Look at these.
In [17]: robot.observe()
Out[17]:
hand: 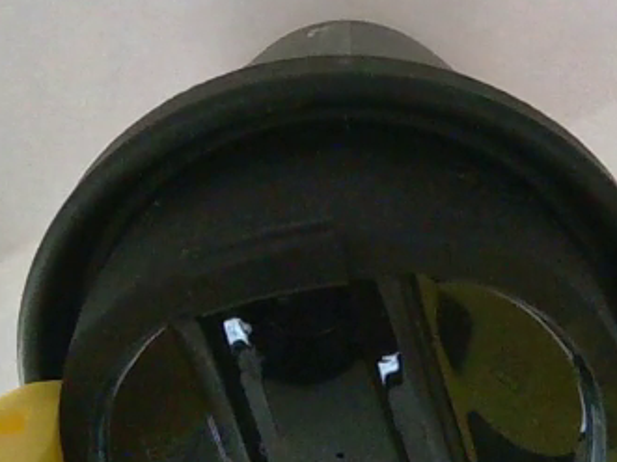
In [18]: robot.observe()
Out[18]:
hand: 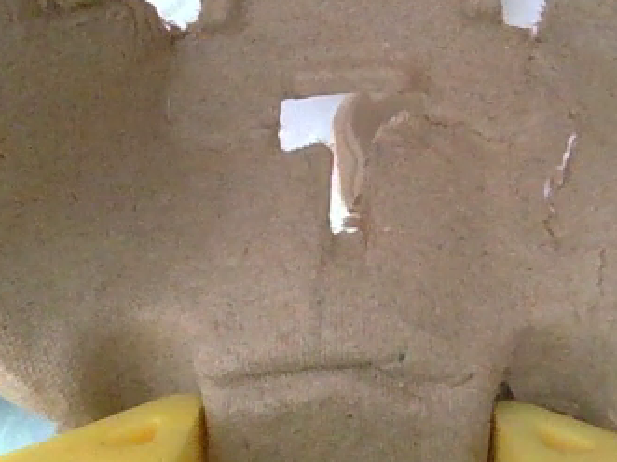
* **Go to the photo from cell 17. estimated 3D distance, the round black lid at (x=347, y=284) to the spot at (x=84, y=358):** 3 centimetres.
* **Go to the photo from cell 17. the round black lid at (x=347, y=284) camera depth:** 8 centimetres.
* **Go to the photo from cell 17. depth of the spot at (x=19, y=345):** 10 centimetres.
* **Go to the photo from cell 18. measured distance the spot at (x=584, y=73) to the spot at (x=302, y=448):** 6 centimetres.
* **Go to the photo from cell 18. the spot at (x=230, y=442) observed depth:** 9 centimetres.
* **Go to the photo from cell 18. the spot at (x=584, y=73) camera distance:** 9 centimetres.
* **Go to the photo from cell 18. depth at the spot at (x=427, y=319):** 9 centimetres.
